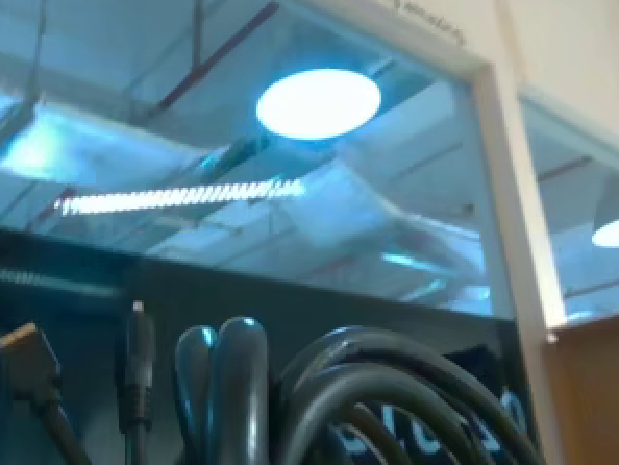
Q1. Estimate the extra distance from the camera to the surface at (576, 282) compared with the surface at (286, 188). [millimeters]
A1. 537

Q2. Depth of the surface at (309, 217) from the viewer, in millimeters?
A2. 1020

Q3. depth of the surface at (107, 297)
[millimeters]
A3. 728

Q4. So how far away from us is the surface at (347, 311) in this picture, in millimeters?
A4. 952

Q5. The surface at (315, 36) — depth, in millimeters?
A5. 1123

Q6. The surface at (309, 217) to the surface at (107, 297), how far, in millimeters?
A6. 376

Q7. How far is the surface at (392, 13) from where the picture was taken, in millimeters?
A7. 1117

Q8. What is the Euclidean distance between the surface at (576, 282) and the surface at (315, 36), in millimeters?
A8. 850

